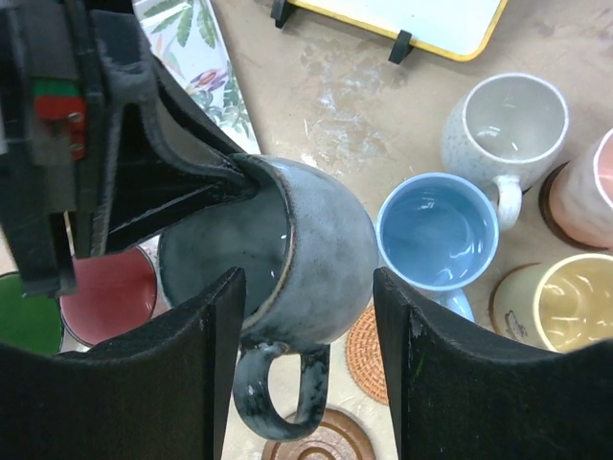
Prompt: If this photo were converted to a disparity image with closer points shown lighter, which would be darker, the pink cup near (x=589, y=192) or the dark grey-blue cup near (x=316, y=259)?
Response: the pink cup

Prompt: Imagine walking toward the camera from a point far beyond both objects along its line of sight. Which would you reach second, the pink cup near (x=589, y=192) or the dark grey-blue cup near (x=316, y=259)?
Response: the dark grey-blue cup

Prompt: Taking error as where the robot ended minus where it should be, in image x increasing rightward: if it should be at the pink cup near (x=589, y=192) but ended at the dark grey-blue cup near (x=316, y=259), is the error negative or positive?
Response: negative

Prompt: In standard pixel coordinates, does the pink cup near (x=589, y=192) have a smaller x-coordinate than the dark grey-blue cup near (x=316, y=259)?
Response: no

